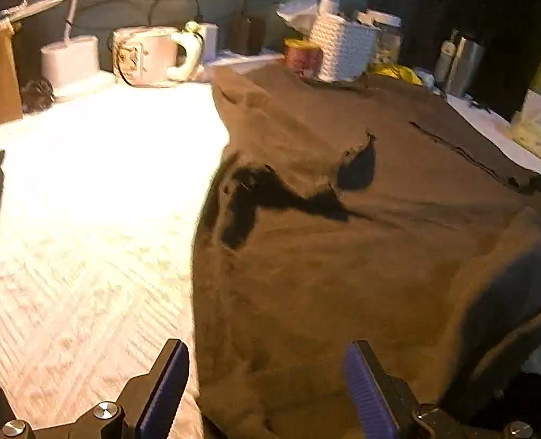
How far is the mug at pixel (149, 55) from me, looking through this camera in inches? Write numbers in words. sixteen inches
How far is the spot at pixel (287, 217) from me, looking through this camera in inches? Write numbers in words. nine inches
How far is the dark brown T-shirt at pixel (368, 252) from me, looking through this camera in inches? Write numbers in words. nine inches
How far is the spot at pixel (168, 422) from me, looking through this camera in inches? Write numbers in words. three inches
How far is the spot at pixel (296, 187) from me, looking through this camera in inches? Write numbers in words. ten inches
